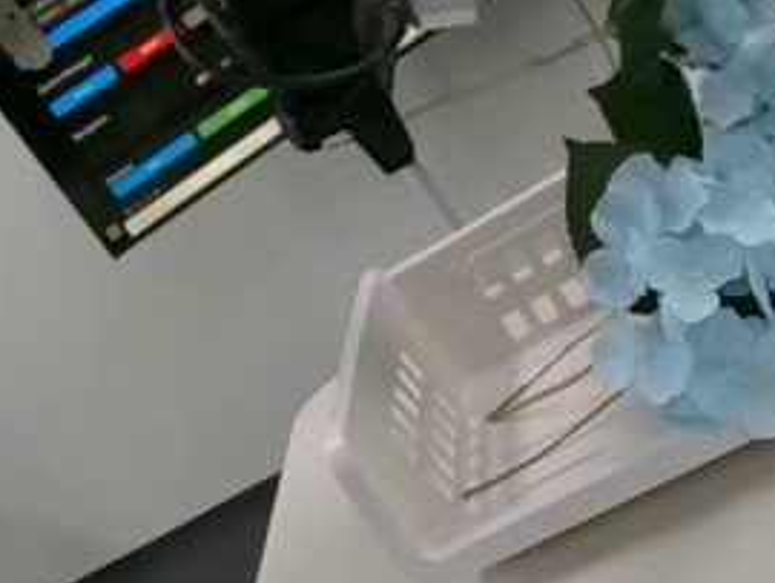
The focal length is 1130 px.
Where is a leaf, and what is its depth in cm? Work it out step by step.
Position in the image: (655, 107)
Edge pixels: (629, 68), (672, 155)
Size in the image = sqrt((672 - 629)**2 + (155 - 68)**2) = 97 px
Real size ~ 5.1 cm
Distance = focal length * real size / size in the image = 1130 * 5.1 / 97 = 59.4 cm
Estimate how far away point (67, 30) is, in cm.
173.9
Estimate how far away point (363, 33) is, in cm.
61.6
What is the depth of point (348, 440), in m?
0.64
